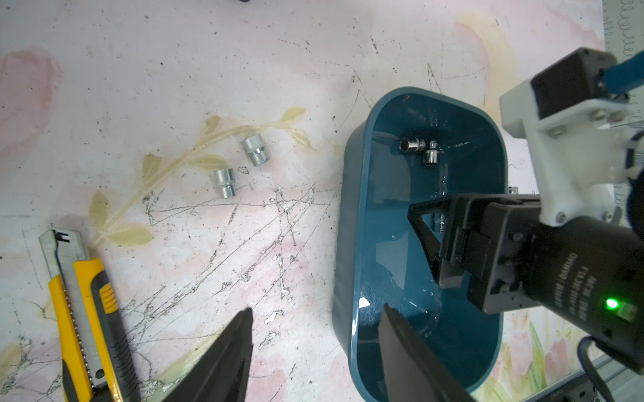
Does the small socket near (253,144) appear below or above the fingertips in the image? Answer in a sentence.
The small socket near (253,144) appears above the fingertips in the image.

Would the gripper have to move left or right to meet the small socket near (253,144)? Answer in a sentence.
Compared with the jaws, the small socket near (253,144) is off to the left.

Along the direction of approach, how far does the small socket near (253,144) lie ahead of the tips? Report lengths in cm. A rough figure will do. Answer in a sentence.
In the pointing direction, the distance still to close between the jaws and the small socket near (253,144) is 13 centimeters.

